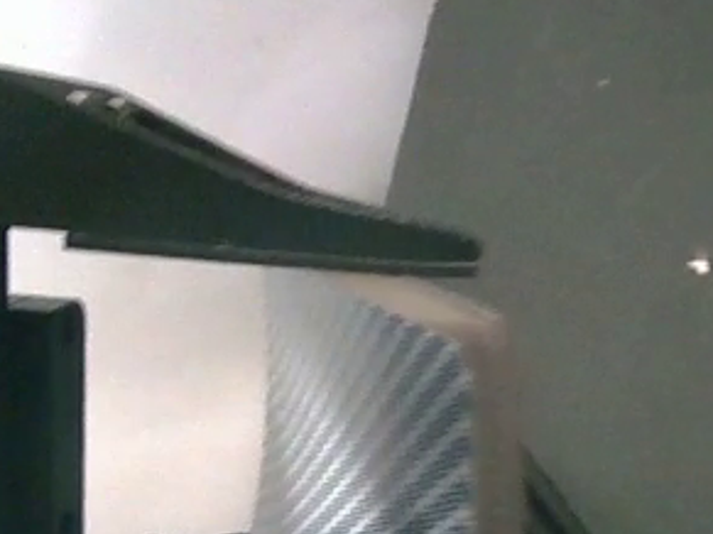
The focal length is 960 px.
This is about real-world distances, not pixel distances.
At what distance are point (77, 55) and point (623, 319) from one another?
0.346m

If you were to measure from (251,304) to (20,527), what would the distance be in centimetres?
47.9

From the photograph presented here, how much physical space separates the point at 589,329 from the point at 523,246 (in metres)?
0.061

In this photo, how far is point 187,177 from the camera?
13.5 cm

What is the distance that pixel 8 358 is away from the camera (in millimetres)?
161

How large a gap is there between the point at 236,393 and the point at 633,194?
40.0 cm

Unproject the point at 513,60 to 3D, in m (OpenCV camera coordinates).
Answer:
(0.069, -0.089, 0.420)

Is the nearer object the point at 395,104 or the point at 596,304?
the point at 596,304

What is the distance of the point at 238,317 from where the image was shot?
0.646 m

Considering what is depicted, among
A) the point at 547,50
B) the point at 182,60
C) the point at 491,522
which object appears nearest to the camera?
the point at 491,522

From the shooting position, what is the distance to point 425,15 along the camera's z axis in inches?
22.92

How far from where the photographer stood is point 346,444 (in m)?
0.132

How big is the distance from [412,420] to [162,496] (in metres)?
0.614

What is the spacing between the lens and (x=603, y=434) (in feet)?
1.107

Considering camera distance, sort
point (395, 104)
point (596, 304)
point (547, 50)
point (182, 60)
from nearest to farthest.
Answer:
1. point (596, 304)
2. point (547, 50)
3. point (182, 60)
4. point (395, 104)

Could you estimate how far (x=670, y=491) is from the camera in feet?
0.989

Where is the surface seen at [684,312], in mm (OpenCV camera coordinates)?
(106, 15, 302)

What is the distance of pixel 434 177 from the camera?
485 mm

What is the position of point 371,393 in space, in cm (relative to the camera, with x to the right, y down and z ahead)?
(0.2, 1.6, 12.4)

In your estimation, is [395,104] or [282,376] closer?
[282,376]

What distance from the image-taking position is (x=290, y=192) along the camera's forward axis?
141 millimetres

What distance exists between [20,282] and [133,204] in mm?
491

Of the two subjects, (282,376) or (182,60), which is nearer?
(282,376)
